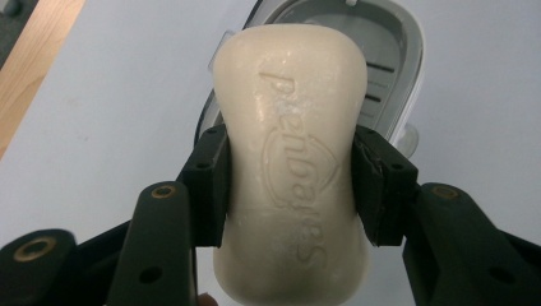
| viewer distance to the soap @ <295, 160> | 0.08 m |
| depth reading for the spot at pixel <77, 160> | 0.20 m |
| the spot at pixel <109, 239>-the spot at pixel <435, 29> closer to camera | the spot at pixel <109, 239> |
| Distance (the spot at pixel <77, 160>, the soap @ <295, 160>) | 0.19 m |
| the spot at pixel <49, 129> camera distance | 0.20 m |
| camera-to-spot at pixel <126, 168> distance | 0.19 m |
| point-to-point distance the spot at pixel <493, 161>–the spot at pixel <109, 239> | 0.20 m |
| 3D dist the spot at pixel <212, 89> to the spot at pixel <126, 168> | 0.08 m |
